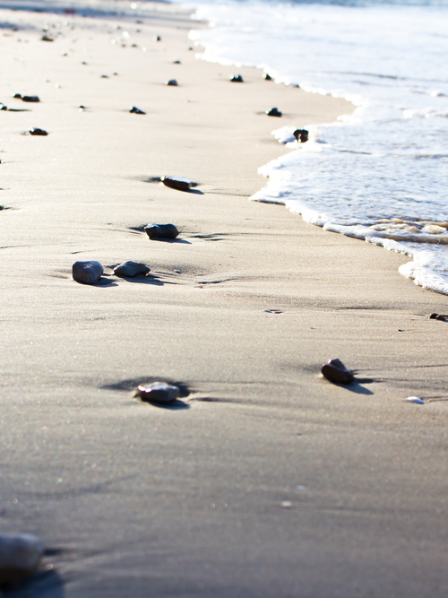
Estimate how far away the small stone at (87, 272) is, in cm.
240.6
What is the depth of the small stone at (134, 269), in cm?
251.4
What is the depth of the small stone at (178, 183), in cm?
379.1
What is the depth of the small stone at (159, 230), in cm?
294.9
